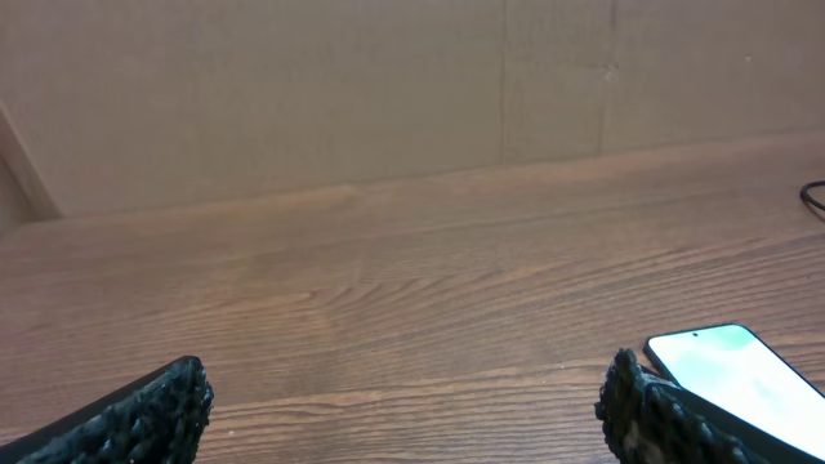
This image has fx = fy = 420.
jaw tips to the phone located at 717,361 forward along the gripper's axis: 0.140 meters
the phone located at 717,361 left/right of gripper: right
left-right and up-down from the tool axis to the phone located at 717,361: right: 0.203 meters, then down: 0.127 meters
